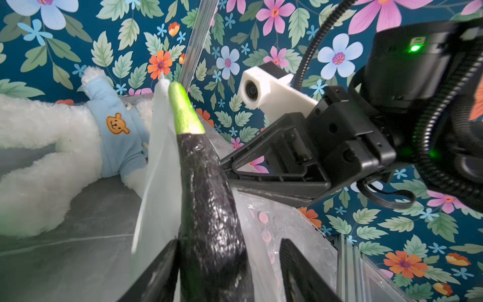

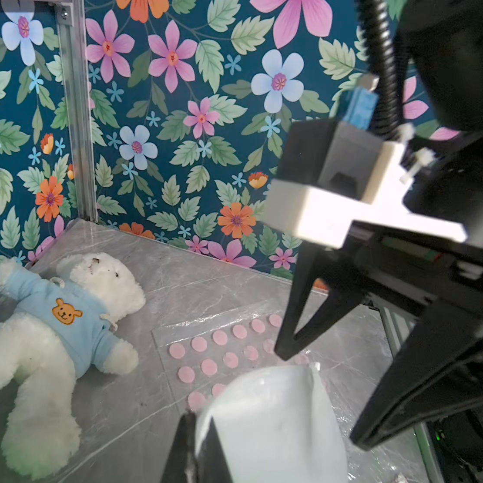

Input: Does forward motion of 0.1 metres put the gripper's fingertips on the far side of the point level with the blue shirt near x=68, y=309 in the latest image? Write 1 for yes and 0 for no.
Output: 0
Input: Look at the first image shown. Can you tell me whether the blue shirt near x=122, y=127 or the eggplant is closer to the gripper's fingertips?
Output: The eggplant.
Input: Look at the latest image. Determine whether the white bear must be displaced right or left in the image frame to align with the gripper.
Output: Right.
